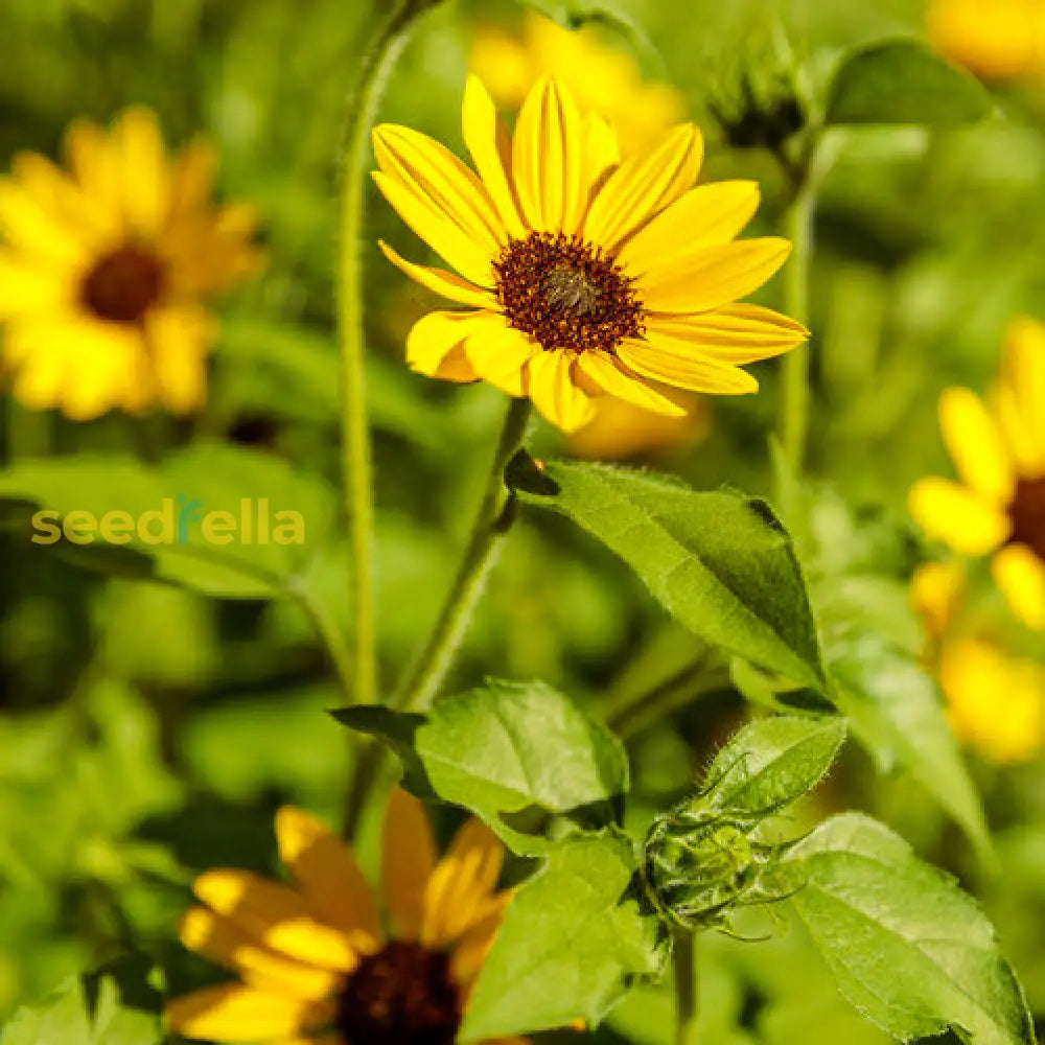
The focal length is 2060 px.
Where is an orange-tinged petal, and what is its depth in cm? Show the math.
Location: (252, 957)
Opposite edges: (181, 922), (329, 993)
Size in pixels = sqrt((329 - 181)^2 + (993 - 922)^2) = 164 px
Physical size ≈ 2.5 cm
Distance from the camera = focal length * physical size / size in pixels = 2060 * 2.5 / 164 = 31.4 cm
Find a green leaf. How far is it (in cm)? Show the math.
Location: (697, 558)
Opposite edges: (515, 464), (819, 652)
Size in pixels = sqrt((819 - 515)^2 + (652 - 464)^2) = 357 px
Physical size ≈ 4.6 cm
Distance from the camera = focal length * physical size / size in pixels = 2060 * 4.6 / 357 = 26.5 cm
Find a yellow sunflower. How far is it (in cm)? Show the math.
Location: (581, 261)
Opposite edges: (374, 173), (794, 346)
Size in pixels = sqrt((794 - 374)^2 + (346 - 173)^2) = 454 px
Physical size ≈ 6.5 cm
Distance from the camera = focal length * physical size / size in pixels = 2060 * 6.5 / 454 = 29.5 cm
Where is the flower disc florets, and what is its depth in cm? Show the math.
Location: (566, 294)
Opposite edges: (496, 259), (644, 331)
Size in pixels = sqrt((644 - 496)^2 + (331 - 259)^2) = 165 px
Physical size ≈ 2.4 cm
Distance from the camera = focal length * physical size / size in pixels = 2060 * 2.4 / 165 = 30.0 cm
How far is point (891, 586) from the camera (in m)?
0.35
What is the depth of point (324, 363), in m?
0.47
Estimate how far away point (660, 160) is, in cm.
29.8
